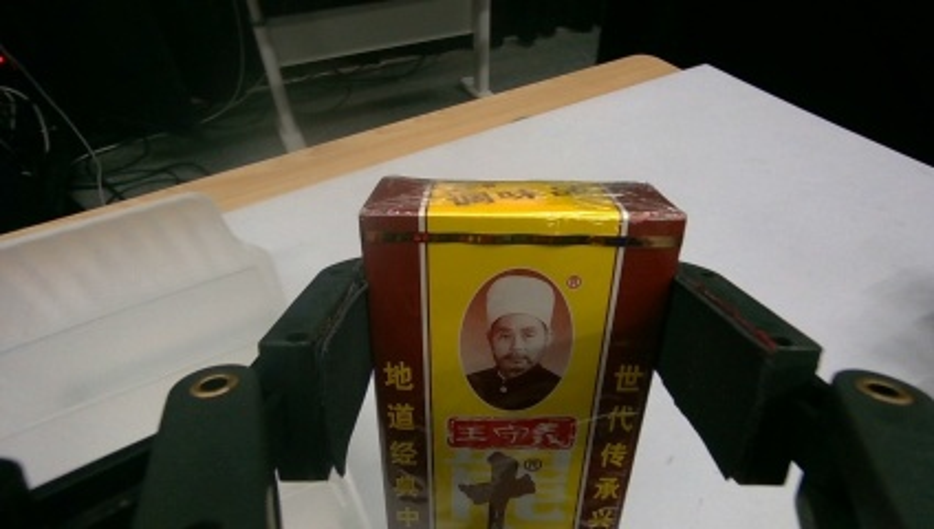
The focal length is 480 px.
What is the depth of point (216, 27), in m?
1.415
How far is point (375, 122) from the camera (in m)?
1.607
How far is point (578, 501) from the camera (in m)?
0.107
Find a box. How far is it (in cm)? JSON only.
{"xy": [520, 270], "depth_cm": 8.5}
